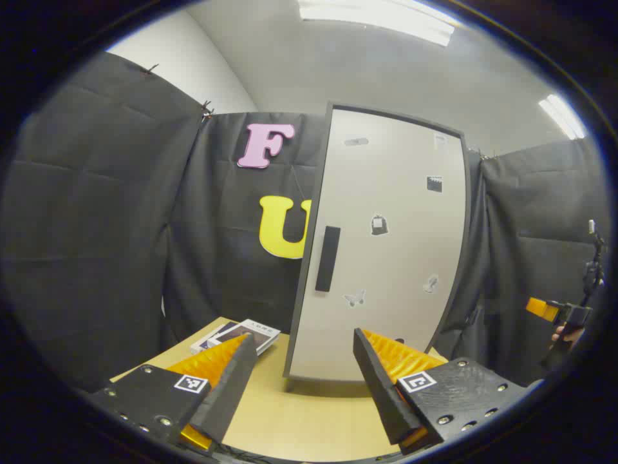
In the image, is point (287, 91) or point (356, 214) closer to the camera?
point (356, 214)

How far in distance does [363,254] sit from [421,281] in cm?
16.3

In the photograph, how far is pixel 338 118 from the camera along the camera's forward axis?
1.444 feet

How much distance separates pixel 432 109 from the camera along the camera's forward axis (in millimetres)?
1359

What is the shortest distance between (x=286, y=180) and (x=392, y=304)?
84.1 centimetres

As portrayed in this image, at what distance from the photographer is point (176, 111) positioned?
0.831m

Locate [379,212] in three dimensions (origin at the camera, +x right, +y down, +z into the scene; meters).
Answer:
(0.153, -0.047, 0.427)

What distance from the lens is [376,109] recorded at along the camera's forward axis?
1.393 feet

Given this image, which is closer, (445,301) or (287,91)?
(445,301)

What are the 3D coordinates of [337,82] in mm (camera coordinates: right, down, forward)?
(282, -1629, 1460)

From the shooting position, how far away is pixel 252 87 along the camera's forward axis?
1.674 m

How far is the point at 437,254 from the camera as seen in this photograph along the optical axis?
41.2cm

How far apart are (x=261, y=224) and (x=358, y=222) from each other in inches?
26.05

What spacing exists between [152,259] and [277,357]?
819 mm

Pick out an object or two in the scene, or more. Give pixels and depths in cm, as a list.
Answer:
- shut cabinet door [385,245]: 42.6 cm

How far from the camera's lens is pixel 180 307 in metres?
0.920

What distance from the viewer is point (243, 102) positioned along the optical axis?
1646mm

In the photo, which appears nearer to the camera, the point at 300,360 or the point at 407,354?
the point at 407,354
